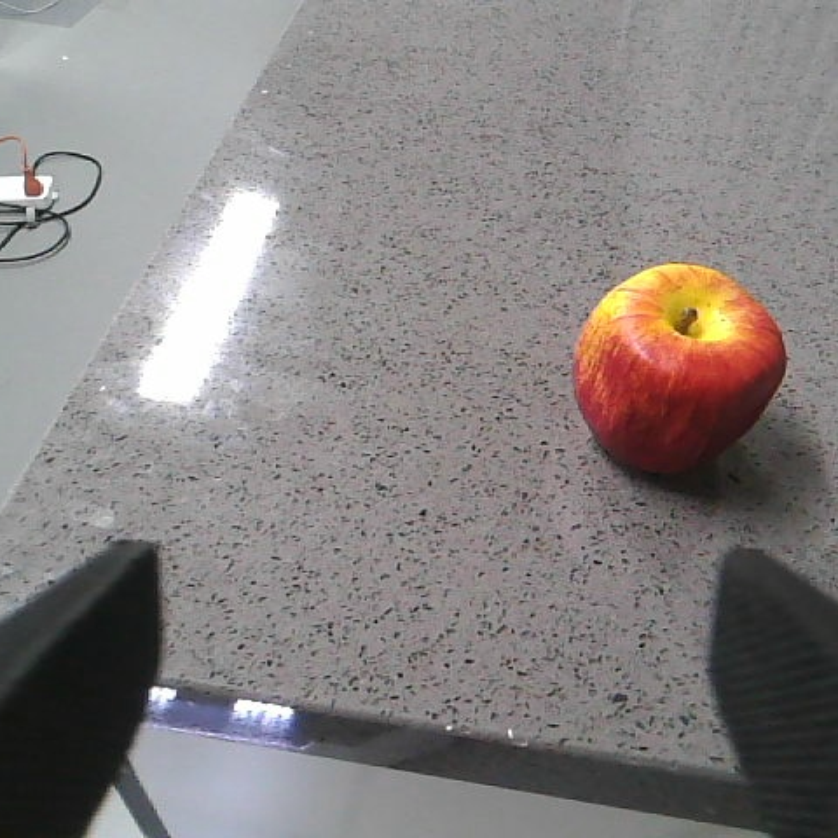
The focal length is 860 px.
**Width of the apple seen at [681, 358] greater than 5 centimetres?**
yes

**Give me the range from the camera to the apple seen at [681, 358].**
I'd say 283 millimetres.

